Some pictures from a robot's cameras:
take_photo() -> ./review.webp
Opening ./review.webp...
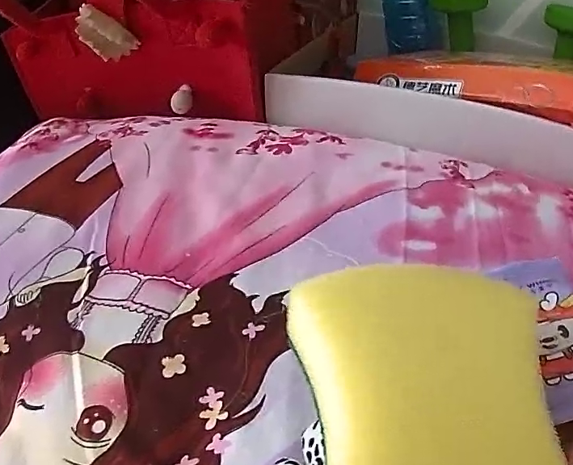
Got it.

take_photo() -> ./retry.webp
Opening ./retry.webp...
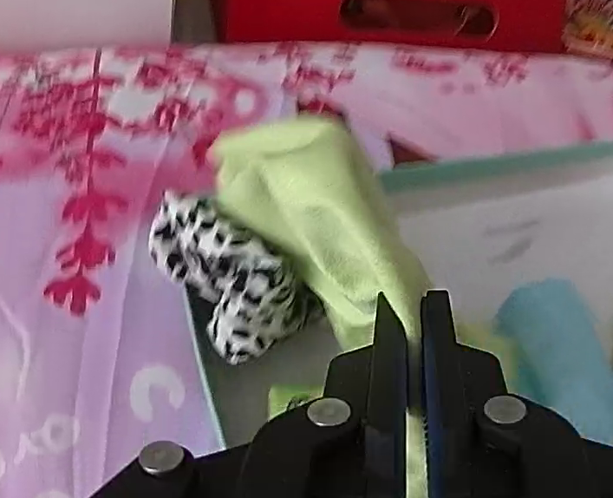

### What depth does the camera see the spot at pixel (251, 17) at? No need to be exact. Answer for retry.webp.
roughly 369 mm

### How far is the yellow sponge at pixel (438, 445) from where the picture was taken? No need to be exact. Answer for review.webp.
roughly 103 mm

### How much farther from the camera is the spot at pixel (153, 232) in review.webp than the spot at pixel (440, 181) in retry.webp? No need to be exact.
68 mm

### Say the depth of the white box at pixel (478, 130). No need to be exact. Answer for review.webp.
roughly 386 mm

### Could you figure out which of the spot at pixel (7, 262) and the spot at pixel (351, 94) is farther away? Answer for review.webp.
the spot at pixel (351, 94)

